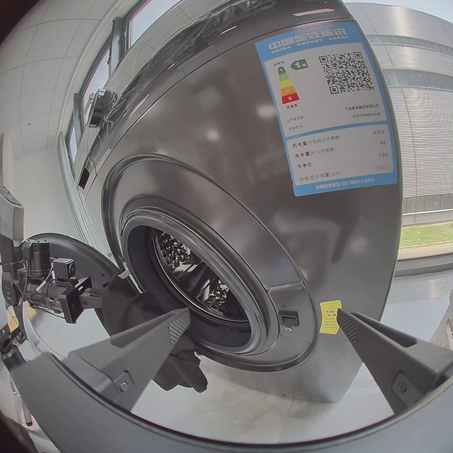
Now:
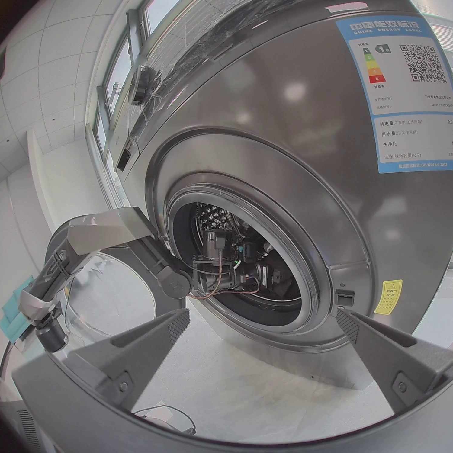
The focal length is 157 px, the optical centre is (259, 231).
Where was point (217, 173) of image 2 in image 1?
[159, 198]
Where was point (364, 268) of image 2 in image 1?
[300, 289]
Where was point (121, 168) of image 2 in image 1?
[82, 186]
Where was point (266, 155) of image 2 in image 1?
[195, 182]
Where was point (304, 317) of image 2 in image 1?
[256, 338]
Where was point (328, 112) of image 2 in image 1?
[244, 138]
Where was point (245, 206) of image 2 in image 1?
[183, 230]
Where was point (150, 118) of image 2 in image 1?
[103, 141]
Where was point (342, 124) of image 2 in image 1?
[258, 149]
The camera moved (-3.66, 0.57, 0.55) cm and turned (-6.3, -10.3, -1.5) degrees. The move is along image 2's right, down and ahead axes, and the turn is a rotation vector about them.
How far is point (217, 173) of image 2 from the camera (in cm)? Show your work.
In image 1: (159, 198)
Lens distortion: too large to triangulate
Estimated depth ≈ 16.6 cm
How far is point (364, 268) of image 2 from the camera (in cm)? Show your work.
In image 1: (300, 289)
Lens distortion: too large to triangulate
Estimated depth ≈ 12.7 cm
